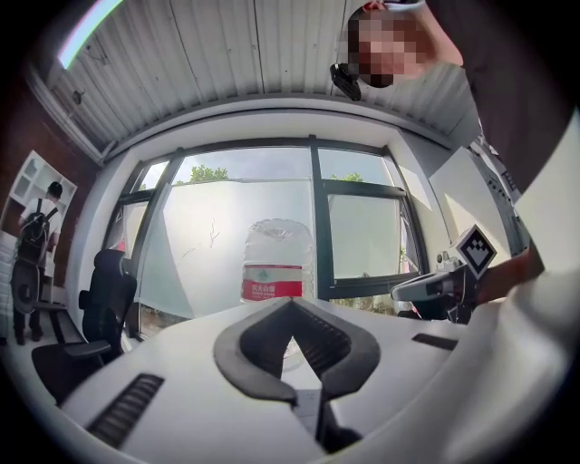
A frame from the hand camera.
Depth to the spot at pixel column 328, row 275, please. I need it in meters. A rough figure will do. 0.86m
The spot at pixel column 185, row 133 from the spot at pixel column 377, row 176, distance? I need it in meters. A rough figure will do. 2.26m
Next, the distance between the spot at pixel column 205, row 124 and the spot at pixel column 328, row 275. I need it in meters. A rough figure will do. 1.90m
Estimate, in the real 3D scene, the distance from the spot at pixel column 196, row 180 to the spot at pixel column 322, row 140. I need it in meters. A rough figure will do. 1.46m
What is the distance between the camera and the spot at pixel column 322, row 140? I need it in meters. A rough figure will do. 1.36m
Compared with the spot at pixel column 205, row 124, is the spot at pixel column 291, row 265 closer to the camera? yes
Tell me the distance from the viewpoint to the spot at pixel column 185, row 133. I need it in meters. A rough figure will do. 1.18m
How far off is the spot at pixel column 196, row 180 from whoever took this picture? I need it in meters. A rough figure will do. 1.24m
